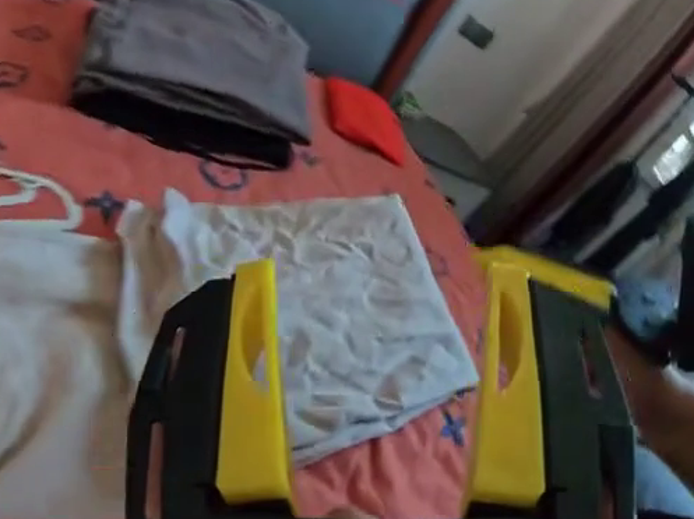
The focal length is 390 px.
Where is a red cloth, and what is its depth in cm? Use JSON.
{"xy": [356, 115], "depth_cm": 79.9}
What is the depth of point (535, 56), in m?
1.381
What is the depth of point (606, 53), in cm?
126.8
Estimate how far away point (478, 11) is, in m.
1.178
